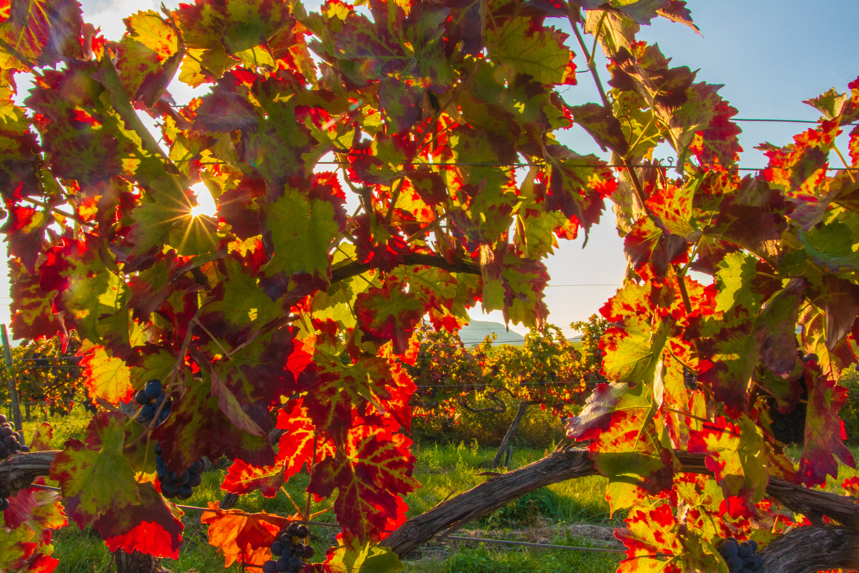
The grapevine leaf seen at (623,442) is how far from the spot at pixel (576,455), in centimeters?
25.7 cm
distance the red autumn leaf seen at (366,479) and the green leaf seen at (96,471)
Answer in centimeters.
22.2 cm
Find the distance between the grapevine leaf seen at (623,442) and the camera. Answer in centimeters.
59.6 cm
